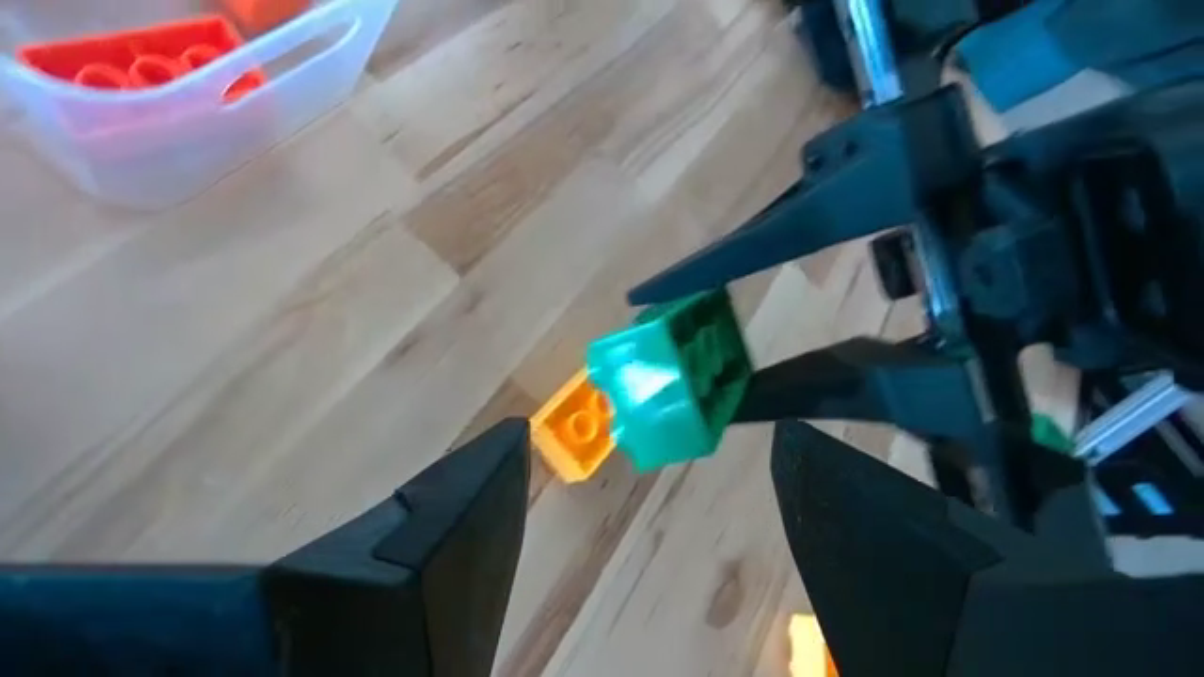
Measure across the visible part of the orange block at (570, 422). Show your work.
Actual span ≈ 3.6 cm
Opposite edges: (547, 400), (606, 458)
Span in the image = √((606 − 547)² + (458 − 400)²) = 83 px
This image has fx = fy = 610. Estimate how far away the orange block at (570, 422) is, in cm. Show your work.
Distance from the camera = focal length × actual span / span in the image = 610 × 3.6 / 83 = 26.5 cm
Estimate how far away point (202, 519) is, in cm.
20.3
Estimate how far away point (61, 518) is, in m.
0.186
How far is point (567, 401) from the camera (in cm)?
26.3
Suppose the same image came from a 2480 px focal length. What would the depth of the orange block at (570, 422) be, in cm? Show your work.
Distance from the camera = focal length × actual span / span in the image = 2480 × 3.6 / 83 = 107.6 cm
